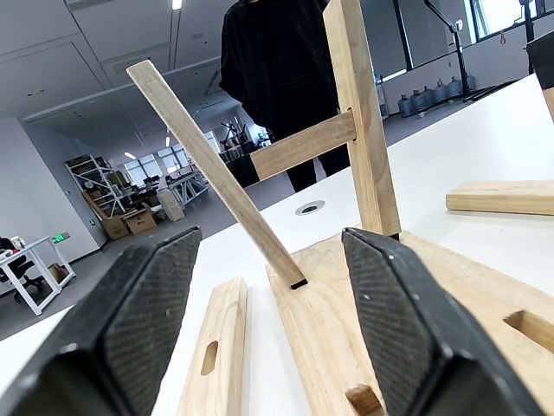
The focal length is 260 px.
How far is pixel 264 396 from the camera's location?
6.75 inches

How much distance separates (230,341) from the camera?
0.198m

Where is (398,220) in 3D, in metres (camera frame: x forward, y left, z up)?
(0.225, -0.105, 0.001)

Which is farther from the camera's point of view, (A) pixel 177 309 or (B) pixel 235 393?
(B) pixel 235 393

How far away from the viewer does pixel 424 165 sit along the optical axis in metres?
0.463

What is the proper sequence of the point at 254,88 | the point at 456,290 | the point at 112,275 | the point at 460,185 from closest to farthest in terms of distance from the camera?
1. the point at 112,275
2. the point at 456,290
3. the point at 460,185
4. the point at 254,88

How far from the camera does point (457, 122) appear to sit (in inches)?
24.85

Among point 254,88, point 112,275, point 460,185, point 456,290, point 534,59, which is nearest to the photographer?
point 112,275

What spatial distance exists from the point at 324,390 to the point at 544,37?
0.288 meters

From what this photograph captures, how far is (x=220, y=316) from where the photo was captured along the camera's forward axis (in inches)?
9.17

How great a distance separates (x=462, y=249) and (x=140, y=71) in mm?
286

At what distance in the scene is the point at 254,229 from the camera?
0.687 ft

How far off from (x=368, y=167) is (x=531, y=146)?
0.321 metres

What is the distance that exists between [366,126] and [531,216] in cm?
17.3

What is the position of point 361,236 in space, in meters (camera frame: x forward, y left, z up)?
(0.084, -0.027, -0.005)

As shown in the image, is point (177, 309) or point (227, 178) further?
point (227, 178)

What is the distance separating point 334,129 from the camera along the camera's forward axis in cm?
22.8

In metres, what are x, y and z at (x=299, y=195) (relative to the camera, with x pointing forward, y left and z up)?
(0.579, -0.050, 0.058)

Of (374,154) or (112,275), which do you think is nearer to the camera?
(112,275)

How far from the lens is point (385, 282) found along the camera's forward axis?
66mm

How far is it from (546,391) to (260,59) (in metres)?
1.379

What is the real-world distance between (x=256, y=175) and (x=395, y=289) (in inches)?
6.79

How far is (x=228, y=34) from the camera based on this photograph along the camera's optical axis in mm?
1237
